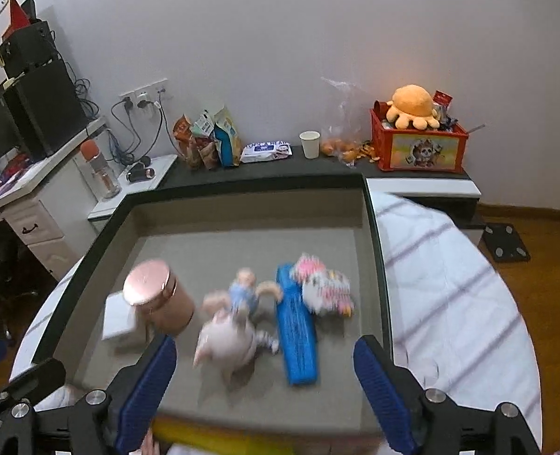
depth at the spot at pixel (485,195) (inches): 47.4
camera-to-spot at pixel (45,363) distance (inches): 4.2
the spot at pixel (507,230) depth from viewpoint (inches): 46.3
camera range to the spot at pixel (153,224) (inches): 13.6
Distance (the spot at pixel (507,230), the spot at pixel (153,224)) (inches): 63.1
